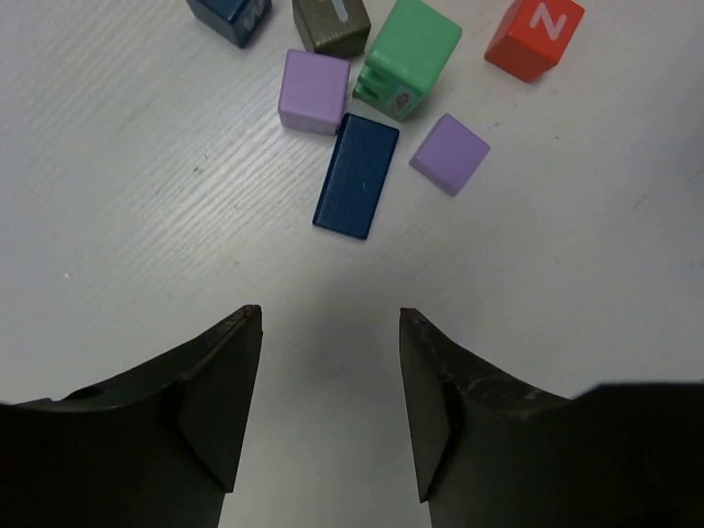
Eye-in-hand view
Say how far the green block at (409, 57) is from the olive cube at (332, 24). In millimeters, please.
About 49mm.
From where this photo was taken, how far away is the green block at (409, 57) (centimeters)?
About 17.2cm.
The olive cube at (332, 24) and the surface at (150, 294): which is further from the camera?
The surface at (150, 294).
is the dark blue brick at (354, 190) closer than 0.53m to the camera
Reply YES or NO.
YES.
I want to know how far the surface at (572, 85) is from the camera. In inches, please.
About 9.4in.
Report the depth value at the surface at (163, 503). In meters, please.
About 0.073m.
